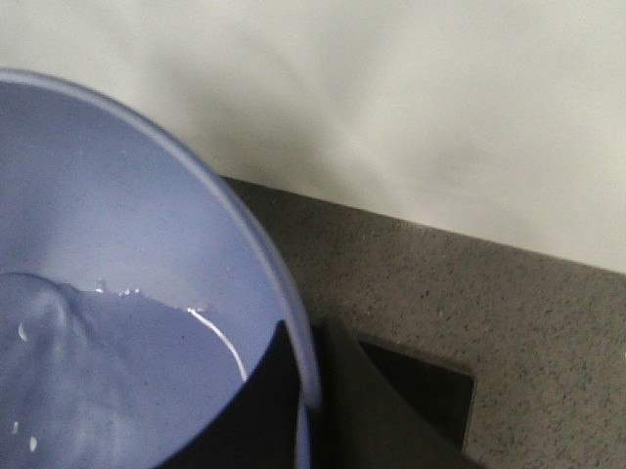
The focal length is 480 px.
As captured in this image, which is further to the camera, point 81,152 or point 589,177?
point 589,177

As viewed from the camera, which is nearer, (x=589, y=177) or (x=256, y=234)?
(x=256, y=234)

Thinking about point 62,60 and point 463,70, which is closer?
point 463,70

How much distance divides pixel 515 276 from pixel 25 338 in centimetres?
31.9

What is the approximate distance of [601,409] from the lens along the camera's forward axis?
0.310 m

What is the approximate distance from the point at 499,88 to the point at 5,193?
0.794 feet

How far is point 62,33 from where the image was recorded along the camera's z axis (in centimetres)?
31.7

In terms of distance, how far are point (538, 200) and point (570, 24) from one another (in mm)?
143

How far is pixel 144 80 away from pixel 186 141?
6.4 cm

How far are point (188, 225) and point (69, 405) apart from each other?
71 millimetres

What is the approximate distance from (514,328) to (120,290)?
280 mm

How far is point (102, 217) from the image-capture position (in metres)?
0.149

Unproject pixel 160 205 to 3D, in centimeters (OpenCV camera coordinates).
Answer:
(-4.7, -0.6, 14.4)

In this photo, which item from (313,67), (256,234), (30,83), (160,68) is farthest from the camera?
(160,68)

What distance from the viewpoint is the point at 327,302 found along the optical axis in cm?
36.5

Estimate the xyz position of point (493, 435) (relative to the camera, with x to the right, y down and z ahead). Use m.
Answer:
(0.113, 0.135, 0.308)

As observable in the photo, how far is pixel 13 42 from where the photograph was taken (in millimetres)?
334

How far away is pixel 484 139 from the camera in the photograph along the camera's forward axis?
1.001ft

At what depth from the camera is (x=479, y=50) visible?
253mm

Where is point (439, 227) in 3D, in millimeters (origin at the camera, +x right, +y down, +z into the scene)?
(102, 2, 397)

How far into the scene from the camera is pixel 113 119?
0.411ft

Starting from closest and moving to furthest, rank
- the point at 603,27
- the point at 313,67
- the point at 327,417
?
1. the point at 327,417
2. the point at 603,27
3. the point at 313,67

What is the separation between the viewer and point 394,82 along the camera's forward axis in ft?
0.936
